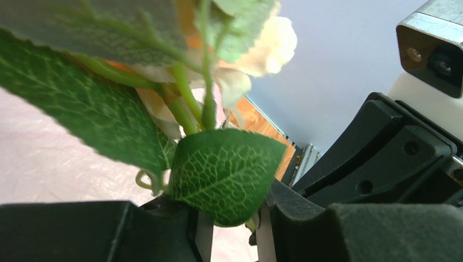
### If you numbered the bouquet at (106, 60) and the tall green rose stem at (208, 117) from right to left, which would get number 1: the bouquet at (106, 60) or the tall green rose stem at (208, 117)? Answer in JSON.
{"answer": "the tall green rose stem"}

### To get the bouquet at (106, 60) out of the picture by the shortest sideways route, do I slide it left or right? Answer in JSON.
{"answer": "left"}

